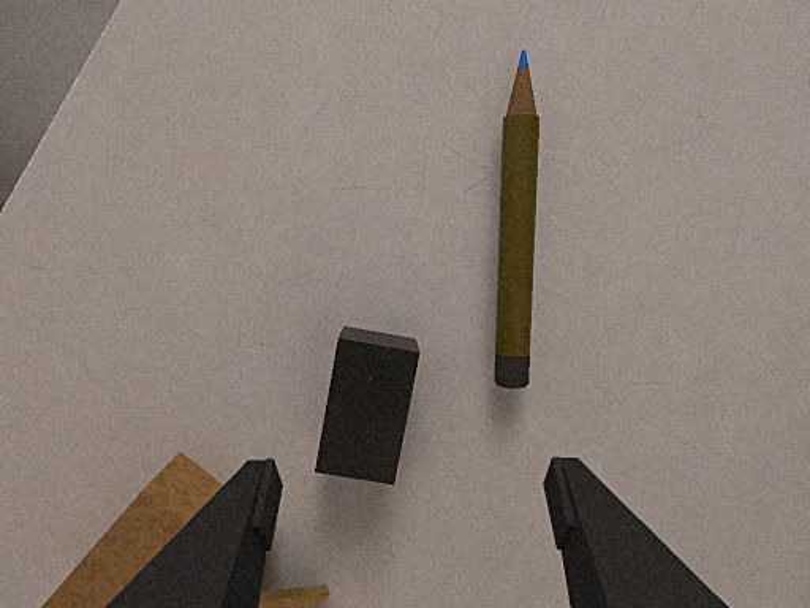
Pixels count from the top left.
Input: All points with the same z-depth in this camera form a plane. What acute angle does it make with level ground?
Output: 7°
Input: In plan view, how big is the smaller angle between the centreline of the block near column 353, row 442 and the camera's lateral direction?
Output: 79°
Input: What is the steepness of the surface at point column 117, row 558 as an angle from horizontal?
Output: 0°
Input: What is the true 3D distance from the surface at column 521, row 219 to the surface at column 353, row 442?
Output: 11.6 cm
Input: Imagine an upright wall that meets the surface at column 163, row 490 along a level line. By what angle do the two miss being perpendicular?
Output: 90°
